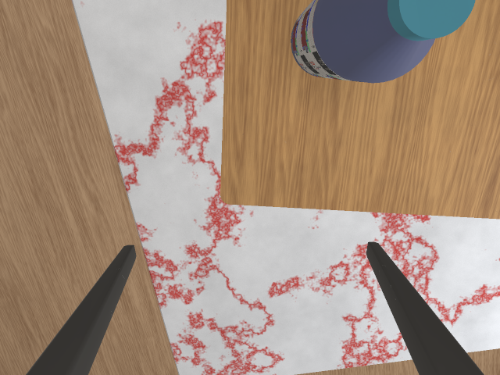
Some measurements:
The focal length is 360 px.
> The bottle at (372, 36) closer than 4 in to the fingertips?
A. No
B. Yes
A.
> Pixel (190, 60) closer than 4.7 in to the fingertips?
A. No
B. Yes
A.
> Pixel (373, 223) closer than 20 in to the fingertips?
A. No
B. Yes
B.
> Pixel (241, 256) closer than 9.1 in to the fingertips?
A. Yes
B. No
B.
